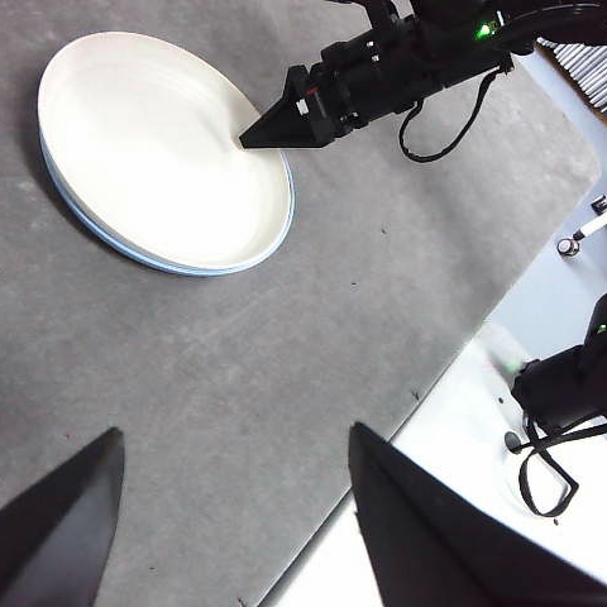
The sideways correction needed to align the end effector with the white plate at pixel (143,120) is 77 millimetres left.
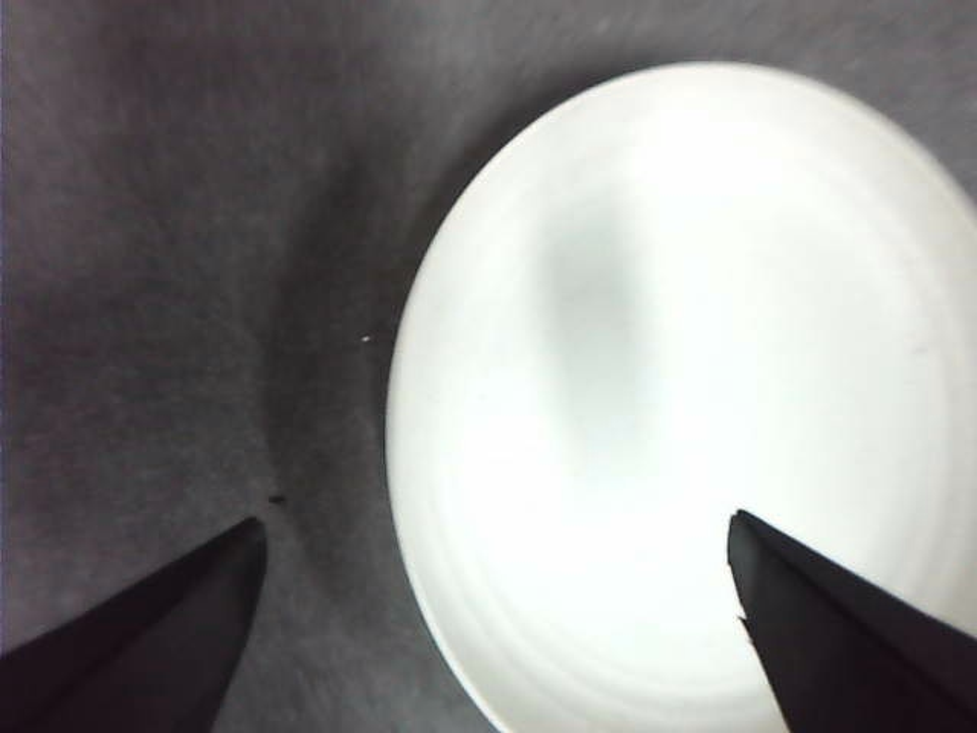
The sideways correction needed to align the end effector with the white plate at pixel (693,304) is 59 millimetres right.
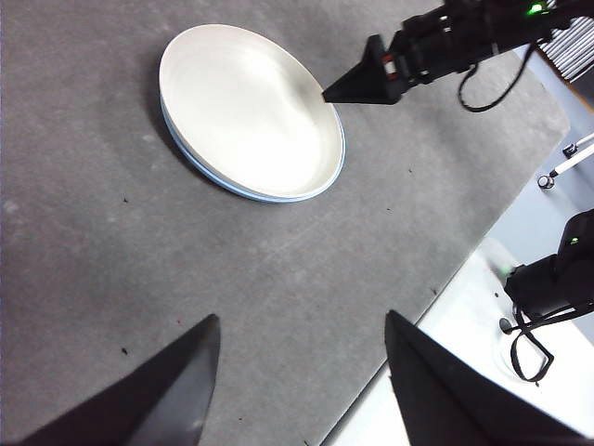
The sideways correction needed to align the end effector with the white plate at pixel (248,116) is 61 millimetres left.
